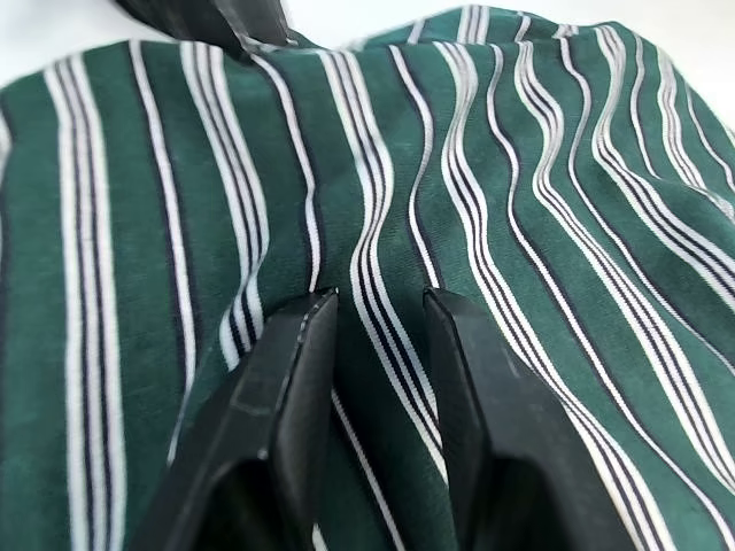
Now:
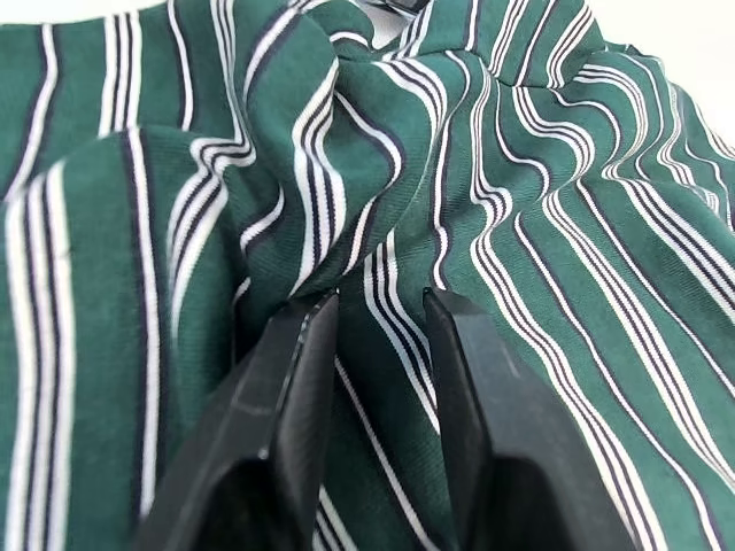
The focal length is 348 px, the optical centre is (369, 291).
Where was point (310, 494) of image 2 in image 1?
on the gripper
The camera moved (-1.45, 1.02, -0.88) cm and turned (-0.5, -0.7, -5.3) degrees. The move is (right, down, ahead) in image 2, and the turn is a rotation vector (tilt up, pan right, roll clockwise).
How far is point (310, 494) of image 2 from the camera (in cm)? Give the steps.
In image 1: it moves with the camera, so can't triangulate
Depth by eye: about 6.4 cm
